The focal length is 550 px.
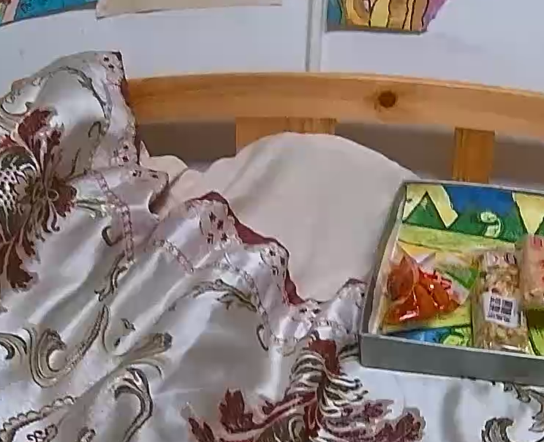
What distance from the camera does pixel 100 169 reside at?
1.727 ft

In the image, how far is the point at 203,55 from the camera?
0.699 m

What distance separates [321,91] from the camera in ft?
2.053

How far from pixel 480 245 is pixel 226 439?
33.2 cm

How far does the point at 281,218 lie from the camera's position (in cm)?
53.6

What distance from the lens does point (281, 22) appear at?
0.673 metres

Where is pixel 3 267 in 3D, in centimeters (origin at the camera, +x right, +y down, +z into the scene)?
(-19.8, 2.4, 36.3)

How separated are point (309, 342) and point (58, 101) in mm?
306

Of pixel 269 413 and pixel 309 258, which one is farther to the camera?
pixel 309 258

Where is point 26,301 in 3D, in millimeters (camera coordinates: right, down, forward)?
(-188, 51, 380)

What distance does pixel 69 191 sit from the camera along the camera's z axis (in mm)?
475

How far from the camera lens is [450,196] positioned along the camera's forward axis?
567mm

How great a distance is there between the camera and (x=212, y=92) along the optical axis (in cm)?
64.9

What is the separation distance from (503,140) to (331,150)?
0.704ft

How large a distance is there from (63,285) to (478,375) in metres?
0.330

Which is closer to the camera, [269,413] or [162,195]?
[269,413]

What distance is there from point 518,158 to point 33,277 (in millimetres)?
548

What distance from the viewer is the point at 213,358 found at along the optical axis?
34.2cm

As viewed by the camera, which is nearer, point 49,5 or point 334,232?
point 334,232

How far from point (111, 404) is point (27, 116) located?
10.19 inches

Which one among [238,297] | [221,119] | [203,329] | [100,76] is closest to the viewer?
[203,329]

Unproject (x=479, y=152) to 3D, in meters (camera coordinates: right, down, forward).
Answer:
(0.241, -0.089, 0.610)

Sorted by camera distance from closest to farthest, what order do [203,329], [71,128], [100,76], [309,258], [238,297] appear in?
1. [203,329]
2. [238,297]
3. [71,128]
4. [309,258]
5. [100,76]
